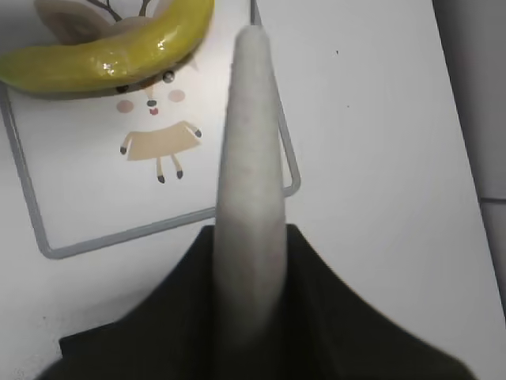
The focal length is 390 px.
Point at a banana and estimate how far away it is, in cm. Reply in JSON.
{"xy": [111, 51], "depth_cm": 29.4}
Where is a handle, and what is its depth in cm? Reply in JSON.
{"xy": [251, 182], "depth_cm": 9.9}
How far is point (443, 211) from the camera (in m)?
0.368
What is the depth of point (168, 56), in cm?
30.2
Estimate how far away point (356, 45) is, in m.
0.357
